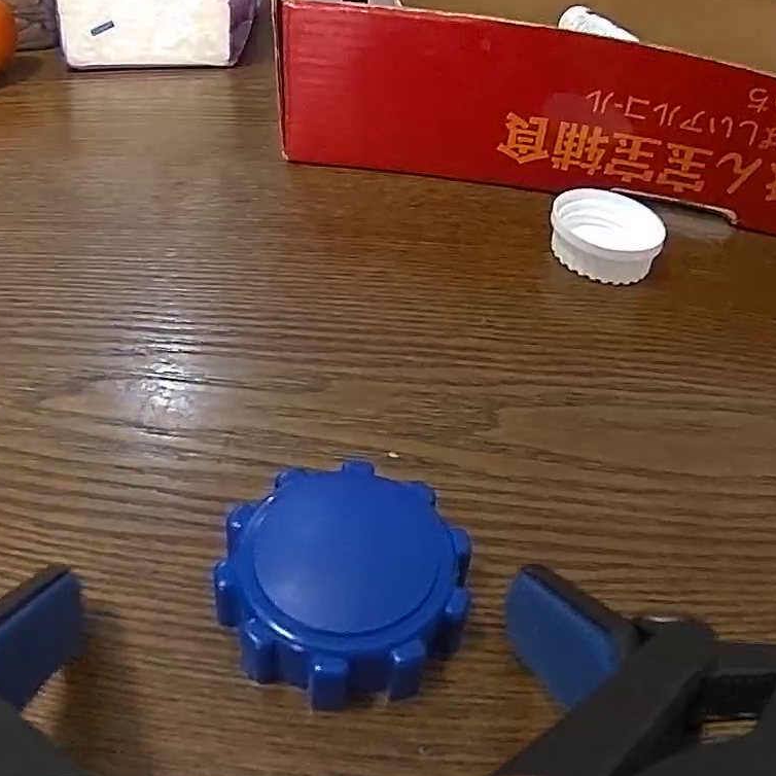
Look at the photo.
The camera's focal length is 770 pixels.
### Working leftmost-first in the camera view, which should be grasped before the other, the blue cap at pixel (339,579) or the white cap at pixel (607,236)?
The blue cap

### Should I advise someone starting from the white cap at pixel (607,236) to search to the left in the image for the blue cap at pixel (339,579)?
Yes

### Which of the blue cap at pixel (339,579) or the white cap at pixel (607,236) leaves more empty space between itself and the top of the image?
The blue cap

